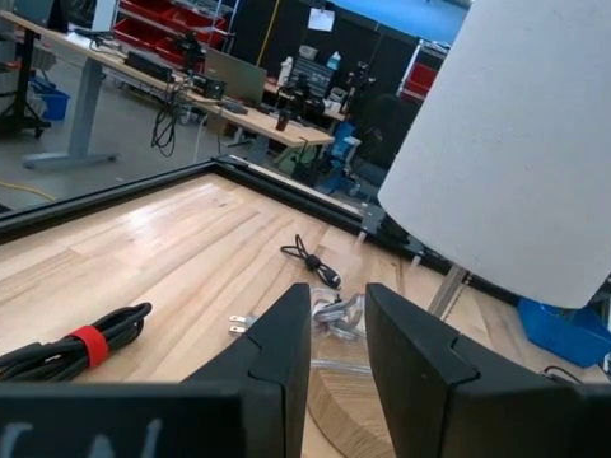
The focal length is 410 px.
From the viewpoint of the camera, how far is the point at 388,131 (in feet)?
12.634

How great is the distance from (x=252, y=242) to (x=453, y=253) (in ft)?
1.279

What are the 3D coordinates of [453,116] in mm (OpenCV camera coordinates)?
(88, -67, 245)

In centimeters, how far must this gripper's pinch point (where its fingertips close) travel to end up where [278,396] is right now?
5.6

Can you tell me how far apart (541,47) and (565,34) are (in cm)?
1.1

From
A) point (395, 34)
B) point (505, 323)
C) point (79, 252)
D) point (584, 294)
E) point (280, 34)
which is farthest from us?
point (280, 34)

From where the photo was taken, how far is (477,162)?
23.6cm

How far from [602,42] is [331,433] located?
0.981ft

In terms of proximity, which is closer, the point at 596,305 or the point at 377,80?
the point at 596,305

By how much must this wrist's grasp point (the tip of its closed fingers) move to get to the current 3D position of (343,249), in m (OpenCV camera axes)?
(0.056, 0.016, 0.607)

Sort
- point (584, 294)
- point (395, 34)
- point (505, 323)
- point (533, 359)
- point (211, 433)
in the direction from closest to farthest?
point (211, 433) → point (584, 294) → point (533, 359) → point (505, 323) → point (395, 34)

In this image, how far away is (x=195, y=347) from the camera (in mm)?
361

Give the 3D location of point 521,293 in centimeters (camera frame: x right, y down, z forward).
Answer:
(12.7, 3.8, 24.1)

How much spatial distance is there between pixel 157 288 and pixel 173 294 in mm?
18

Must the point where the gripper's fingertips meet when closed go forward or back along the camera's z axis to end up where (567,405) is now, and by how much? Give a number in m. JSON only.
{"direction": "back", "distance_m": 0.073}

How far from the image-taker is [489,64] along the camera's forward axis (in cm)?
22.9

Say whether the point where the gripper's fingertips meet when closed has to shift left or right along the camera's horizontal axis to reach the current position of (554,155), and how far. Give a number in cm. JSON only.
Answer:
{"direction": "right", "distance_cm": 12.3}

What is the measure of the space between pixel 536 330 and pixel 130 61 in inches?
97.09

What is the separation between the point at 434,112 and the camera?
258 mm

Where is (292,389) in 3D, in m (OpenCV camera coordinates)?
(-0.002, 0.026, 0.065)

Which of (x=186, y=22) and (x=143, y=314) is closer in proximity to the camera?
(x=143, y=314)

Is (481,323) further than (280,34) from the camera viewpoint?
No

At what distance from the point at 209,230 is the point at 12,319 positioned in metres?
0.293

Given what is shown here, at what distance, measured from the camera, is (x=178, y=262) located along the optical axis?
1.552ft

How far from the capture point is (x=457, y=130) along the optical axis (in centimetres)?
24.2

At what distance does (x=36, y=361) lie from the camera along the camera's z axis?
0.262 meters

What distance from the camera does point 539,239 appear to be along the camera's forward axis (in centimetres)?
23.1
